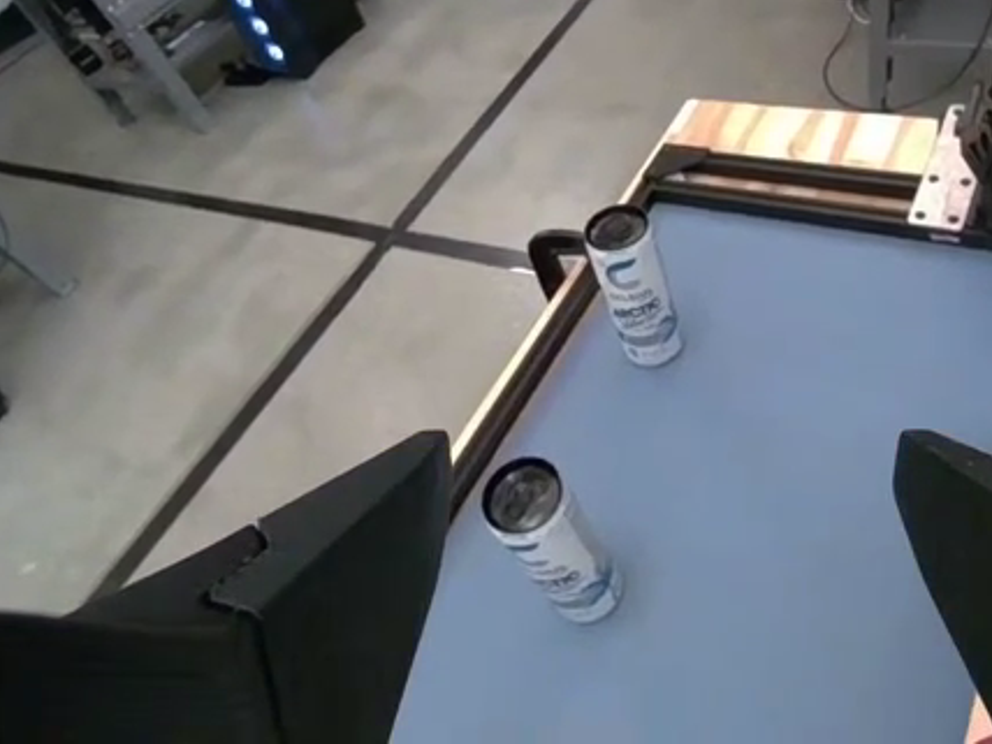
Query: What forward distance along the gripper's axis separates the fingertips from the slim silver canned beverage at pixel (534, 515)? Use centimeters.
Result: 30.3
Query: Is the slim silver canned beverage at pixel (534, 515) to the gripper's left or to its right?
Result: left
